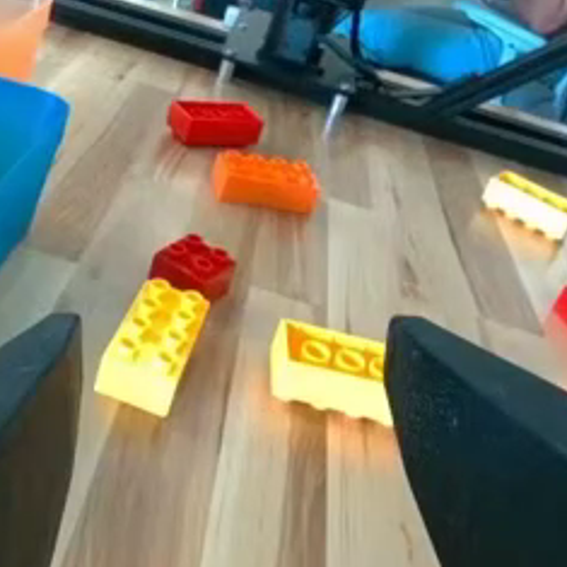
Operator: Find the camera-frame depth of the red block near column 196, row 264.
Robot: 39cm
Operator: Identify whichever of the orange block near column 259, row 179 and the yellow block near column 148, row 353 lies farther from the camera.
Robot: the orange block
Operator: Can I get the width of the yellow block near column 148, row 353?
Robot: 3cm
